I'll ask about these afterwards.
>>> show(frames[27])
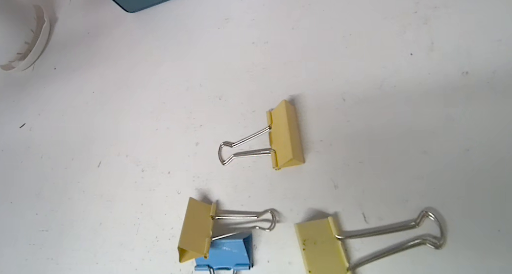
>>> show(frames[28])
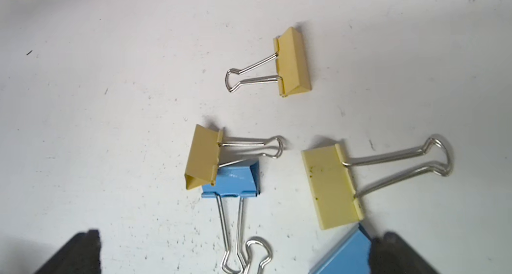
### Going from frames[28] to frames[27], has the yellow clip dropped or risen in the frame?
Dropped

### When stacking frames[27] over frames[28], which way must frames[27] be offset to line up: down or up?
Up

